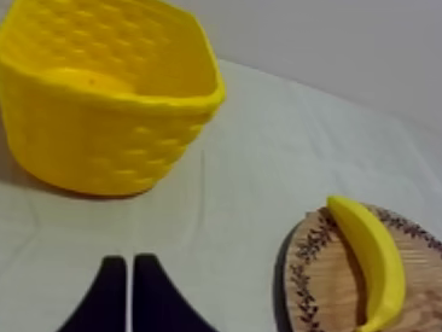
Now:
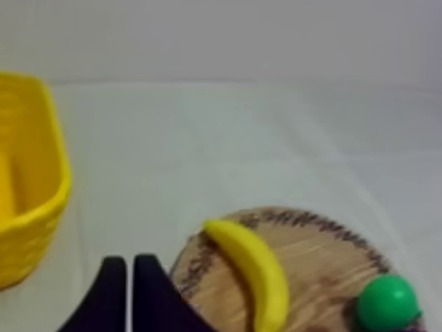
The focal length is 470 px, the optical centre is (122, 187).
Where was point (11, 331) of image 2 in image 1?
[109, 243]
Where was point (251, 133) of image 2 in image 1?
[368, 148]
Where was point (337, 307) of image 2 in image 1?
[440, 321]
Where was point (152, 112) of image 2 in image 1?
[278, 102]
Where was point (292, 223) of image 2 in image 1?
[405, 231]
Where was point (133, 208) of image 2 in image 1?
[254, 171]
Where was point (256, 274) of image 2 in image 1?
[376, 257]
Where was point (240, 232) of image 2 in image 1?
[365, 213]
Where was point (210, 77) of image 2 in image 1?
[334, 91]
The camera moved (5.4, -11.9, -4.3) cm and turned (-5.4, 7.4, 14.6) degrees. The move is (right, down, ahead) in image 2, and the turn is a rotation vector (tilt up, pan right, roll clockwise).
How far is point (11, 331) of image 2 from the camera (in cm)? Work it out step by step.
Same point in image 1: (109, 243)
Lens distortion: too large to triangulate
Estimated depth ≈ 41.9 cm
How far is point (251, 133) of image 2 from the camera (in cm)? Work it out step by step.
Same point in image 1: (368, 148)
Lens distortion: too large to triangulate
Estimated depth ≈ 71.3 cm
